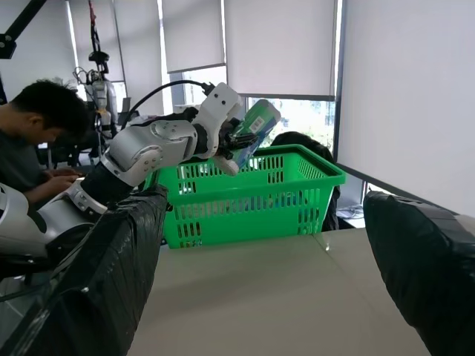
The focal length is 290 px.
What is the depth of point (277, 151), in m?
0.83
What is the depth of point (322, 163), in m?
0.65
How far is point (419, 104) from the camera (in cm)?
78.5
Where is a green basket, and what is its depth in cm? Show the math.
Position in the image: (277, 196)
Edges: (171, 204), (338, 184)
Size in pixels = √((338 − 171)² + (204 − 184)²) = 168 px
Actual size ≈ 31.9 cm
Distance from the camera = focal length × actual size ÷ size in pixels = 290 × 31.9 ÷ 168 = 55.1 cm
